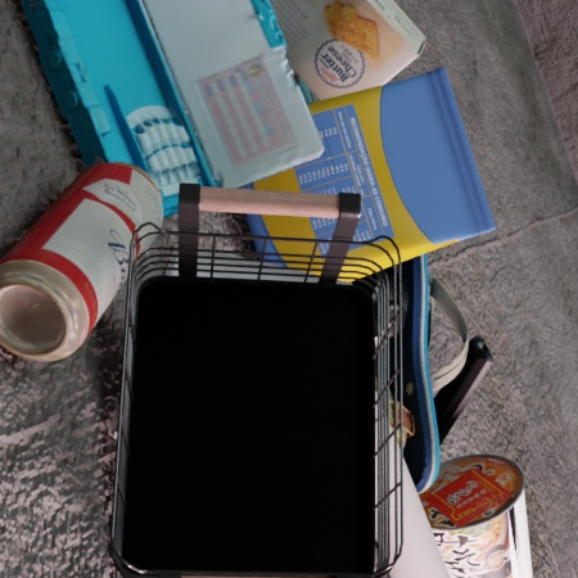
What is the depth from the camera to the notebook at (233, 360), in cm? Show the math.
Edge pixels: (125, 351), (374, 350)
Physical size across the view: about 18.0 cm
Apparent size = sqrt((374 - 125)^2 + (351 - 350)^2) = 249 px
Focal length: about 1180 px
Depth = focal length * physical size / apparent size = 1180 * 18.0 / 249 = 85.3 cm
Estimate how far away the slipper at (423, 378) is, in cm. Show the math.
Edge pixels: (423, 255), (426, 489)
Physical size across the view: about 24.4 cm
Apparent size = sqrt((426 - 423)^2 + (489 - 255)^2) = 234 px
Depth = focal length * physical size / apparent size = 1180 * 24.4 / 234 = 123.0 cm
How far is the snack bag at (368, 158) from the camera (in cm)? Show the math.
Edge pixels: (246, 219), (471, 146)
Physical size across the view: about 21.2 cm
Apparent size = sqrt((471 - 246)^2 + (219 - 146)^2) = 237 px
Depth = focal length * physical size / apparent size = 1180 * 21.2 / 237 = 105.6 cm
